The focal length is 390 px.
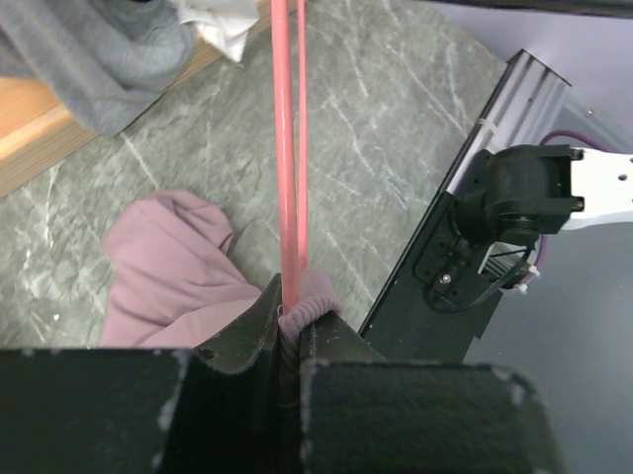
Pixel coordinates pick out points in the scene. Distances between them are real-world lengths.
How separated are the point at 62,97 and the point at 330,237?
0.28 metres

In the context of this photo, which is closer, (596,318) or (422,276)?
(422,276)

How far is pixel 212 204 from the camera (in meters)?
0.39

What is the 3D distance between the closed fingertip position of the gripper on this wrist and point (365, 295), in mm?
291

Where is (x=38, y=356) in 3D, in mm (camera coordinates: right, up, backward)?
(-25, -10, -34)

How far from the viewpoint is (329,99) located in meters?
0.47

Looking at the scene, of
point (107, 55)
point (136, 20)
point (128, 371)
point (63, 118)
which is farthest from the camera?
point (136, 20)

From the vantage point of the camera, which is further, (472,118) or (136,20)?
(472,118)

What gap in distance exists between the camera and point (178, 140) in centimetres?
41.6

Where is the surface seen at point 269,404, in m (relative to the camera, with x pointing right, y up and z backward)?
(-0.008, -0.028, -0.066)

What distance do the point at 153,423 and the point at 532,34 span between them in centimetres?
67.2

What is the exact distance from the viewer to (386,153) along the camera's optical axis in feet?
1.55

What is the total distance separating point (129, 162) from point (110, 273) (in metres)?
0.12

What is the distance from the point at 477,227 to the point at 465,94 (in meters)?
0.21

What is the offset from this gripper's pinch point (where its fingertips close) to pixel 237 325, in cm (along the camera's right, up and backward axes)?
(-1.3, -0.3, 5.5)

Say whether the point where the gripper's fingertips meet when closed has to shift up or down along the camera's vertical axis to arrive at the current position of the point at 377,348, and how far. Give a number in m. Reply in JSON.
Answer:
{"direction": "down", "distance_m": 0.100}

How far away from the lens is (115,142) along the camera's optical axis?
0.40m

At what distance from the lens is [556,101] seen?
0.56 meters

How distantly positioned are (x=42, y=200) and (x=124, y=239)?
10.6 centimetres

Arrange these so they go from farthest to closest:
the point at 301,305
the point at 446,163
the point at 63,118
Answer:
the point at 446,163 → the point at 63,118 → the point at 301,305

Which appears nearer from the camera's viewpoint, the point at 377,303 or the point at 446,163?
the point at 377,303

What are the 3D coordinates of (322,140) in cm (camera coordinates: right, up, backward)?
(0.9, 11.7, -45.7)

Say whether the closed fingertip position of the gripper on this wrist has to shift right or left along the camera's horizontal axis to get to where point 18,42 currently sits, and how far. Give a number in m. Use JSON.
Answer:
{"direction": "left", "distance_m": 0.194}

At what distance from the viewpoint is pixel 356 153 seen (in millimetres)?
464

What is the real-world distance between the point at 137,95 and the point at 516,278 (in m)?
0.46

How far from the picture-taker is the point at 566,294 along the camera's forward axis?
0.49m

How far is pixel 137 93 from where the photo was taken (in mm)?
352
